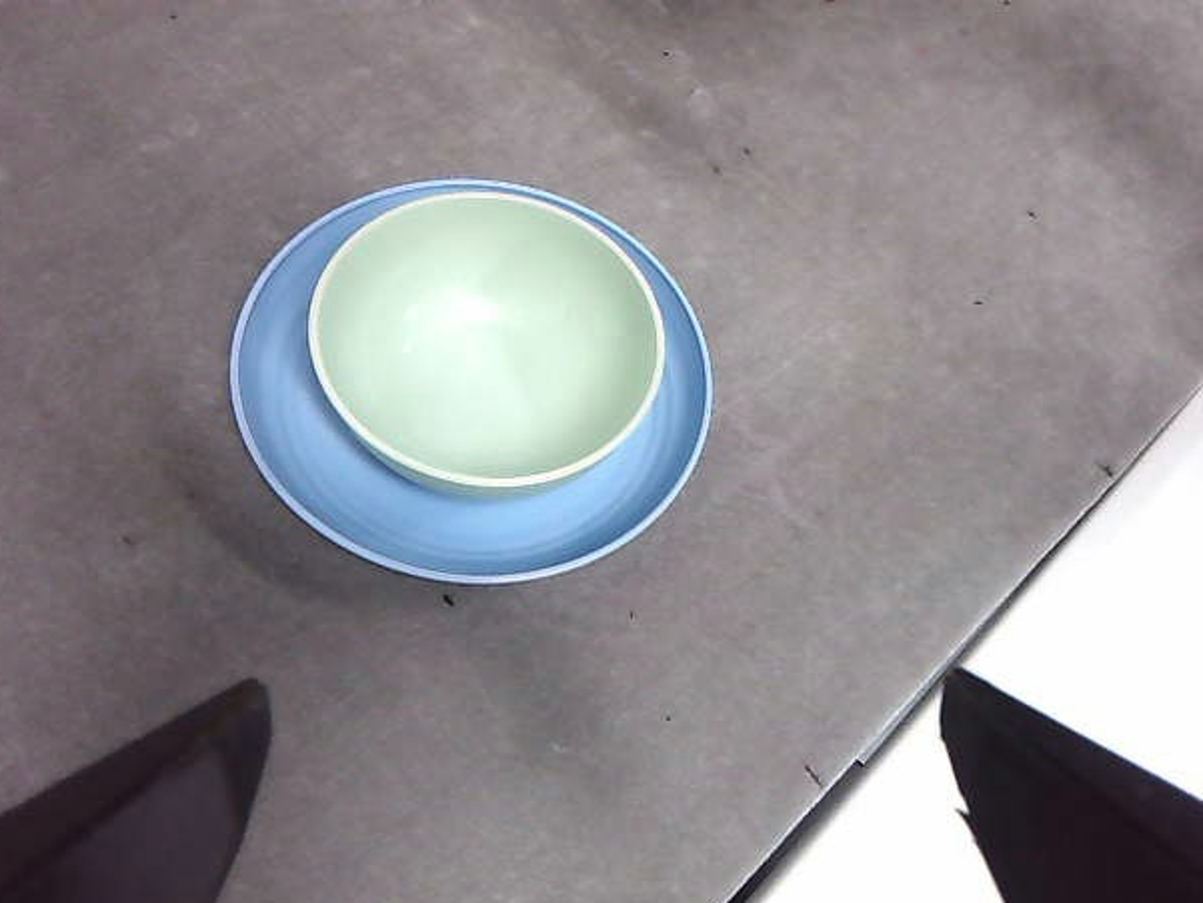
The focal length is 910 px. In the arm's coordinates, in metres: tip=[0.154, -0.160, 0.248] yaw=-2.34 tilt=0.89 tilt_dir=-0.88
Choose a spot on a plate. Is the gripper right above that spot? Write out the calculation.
Plate: pixel (495, 537)
Going straight down, the gripper lands at: (533, 893)
Offset right in the image ~ -0.021 m
Offset up in the image ~ 0.130 m
Image right, in the arm's axes = (cos(yaw), sin(yaw)) = (cos(-2.34), sin(-2.34)) = (-0.696, -0.718)
Image up, in the arm's axes = (-sin(yaw), cos(yaw)) = (0.718, -0.696)
Move = offset right * image right + offset up * image up = -0.021 * (-0.696, -0.718) + 0.130 * (0.718, -0.696) = (0.108, -0.075) m
Goal = tip + move = (0.154, -0.160) + (0.108, -0.075) = (0.262, -0.235) m
Distance to move = sqrt(0.108**2 + (-0.075)**2) = 0.131 m
Lined up (within 0.02 m)? 0.131 >= 0.02, so no
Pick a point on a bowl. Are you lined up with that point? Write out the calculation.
Bowl: pixel (487, 331)
Going straight down, the gripper lands at: (533, 893)
Offset right in the image ~ -0.030 m
Offset up in the image ~ 0.232 m
Image right, in the arm's axes = (cos(yaw), sin(yaw)) = (cos(-2.34), sin(-2.34)) = (-0.696, -0.718)
Image up, in the arm's axes = (-sin(yaw), cos(yaw)) = (0.718, -0.696)
Move = offset right * image right + offset up * image up = -0.030 * (-0.696, -0.718) + 0.232 * (0.718, -0.696) = (0.187, -0.140) m
Goal = tip + move = (0.154, -0.160) + (0.187, -0.140) = (0.341, -0.300) m
Distance to move = sqrt(0.187**2 + (-0.140)**2) = 0.234 m
Lined up (within 0.02 m)? 0.234 >= 0.02, so no
